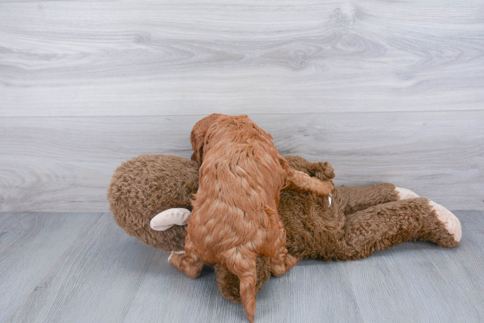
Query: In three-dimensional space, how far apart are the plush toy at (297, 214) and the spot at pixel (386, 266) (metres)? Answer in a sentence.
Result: The distance from the plush toy at (297, 214) to the spot at pixel (386, 266) is 0.183 m.
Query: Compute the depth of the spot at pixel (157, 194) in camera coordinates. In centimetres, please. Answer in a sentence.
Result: Looking through the camera, the spot at pixel (157, 194) is about 71.6 cm away.
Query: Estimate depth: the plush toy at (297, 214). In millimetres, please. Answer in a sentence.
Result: Along the camera's viewing axis, the plush toy at (297, 214) is 771 mm out.
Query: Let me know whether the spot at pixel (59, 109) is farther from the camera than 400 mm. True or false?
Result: True.
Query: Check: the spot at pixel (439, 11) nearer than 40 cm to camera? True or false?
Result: False.
